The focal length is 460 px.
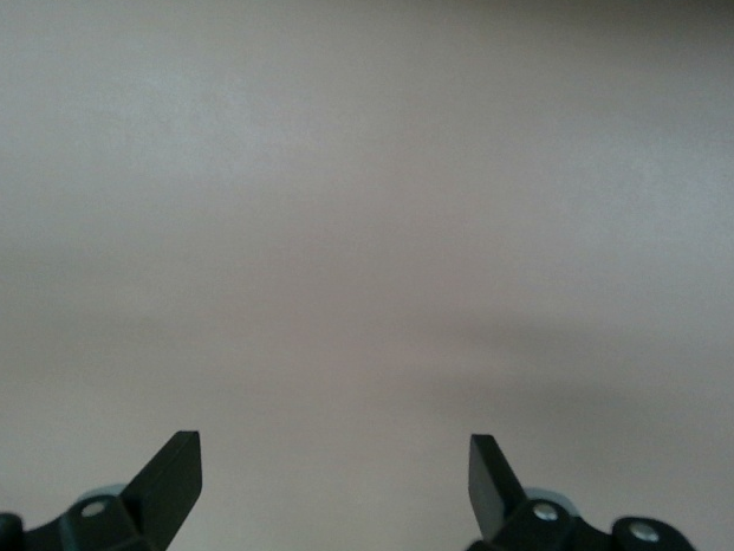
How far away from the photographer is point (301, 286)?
55.8 cm

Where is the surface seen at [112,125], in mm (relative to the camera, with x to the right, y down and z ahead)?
(-300, -177, 537)

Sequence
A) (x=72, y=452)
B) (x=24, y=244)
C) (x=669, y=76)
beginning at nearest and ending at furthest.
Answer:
(x=669, y=76), (x=24, y=244), (x=72, y=452)

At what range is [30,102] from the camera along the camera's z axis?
21.11 inches

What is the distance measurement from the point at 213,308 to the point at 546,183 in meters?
0.427

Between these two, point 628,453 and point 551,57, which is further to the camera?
point 628,453

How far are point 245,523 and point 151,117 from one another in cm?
53.0

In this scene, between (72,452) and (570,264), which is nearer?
(570,264)

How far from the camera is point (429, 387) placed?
1.875 ft

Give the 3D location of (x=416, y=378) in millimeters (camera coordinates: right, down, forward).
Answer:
(62, 129, 570)

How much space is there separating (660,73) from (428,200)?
294mm

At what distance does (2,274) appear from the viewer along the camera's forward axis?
1.863 feet

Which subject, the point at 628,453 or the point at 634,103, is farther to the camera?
the point at 628,453

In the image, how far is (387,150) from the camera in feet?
1.745

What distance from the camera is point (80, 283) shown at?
0.567 metres

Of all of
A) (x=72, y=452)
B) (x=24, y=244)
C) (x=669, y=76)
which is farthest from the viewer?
(x=72, y=452)

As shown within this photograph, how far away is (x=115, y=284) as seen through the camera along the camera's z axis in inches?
22.27

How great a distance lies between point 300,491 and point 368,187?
0.402 metres

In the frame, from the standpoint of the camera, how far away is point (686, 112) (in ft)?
1.687

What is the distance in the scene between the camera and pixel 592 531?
0.342 ft

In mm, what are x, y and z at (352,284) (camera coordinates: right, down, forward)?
(-17, 11, 556)

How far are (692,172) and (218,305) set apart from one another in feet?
1.916

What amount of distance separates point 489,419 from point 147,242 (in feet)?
1.567
